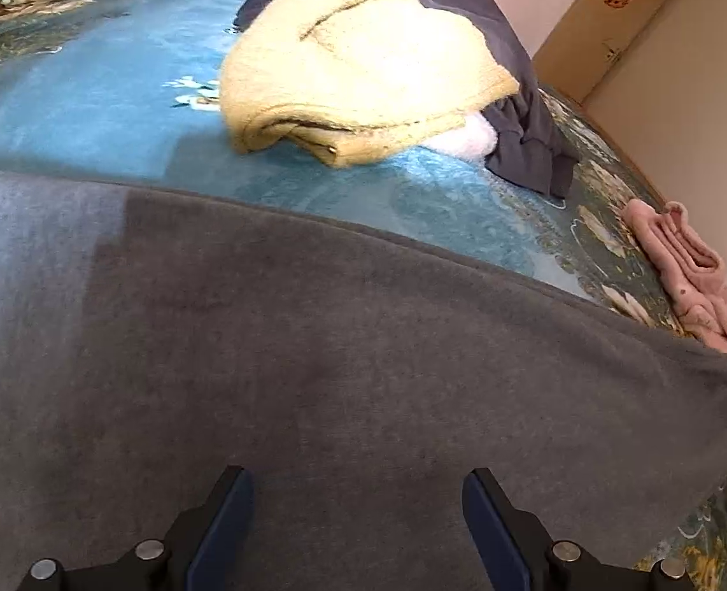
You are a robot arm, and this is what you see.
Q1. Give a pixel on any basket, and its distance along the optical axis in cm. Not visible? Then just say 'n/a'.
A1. n/a

Q2. If you measured straight from the surface at (665, 230) to the surface at (224, 549) with a ruler, what would you get? Measure in cm.
A2. 60.7 centimeters

Q3. Give a pixel on a yellow fleece, and its distance along the optical axis in cm. Not visible? Then just say 'n/a'.
A3. (354, 67), 27.7 centimeters

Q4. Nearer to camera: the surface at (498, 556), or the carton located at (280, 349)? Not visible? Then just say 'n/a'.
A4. n/a

Q5. Is a dark grey garment in the frame? Yes or no?
A5. yes

